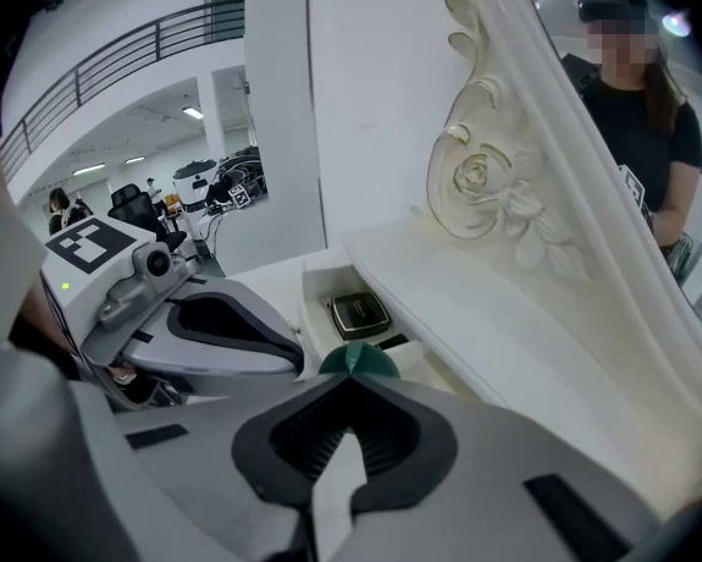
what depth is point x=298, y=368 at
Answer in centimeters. around 9.9 cm
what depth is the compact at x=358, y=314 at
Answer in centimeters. around 23.0 cm
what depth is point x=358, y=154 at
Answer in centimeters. around 43.9 cm
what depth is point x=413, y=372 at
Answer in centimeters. around 19.5 cm
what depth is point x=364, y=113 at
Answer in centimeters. around 35.1 cm
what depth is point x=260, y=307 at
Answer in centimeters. around 12.2 cm
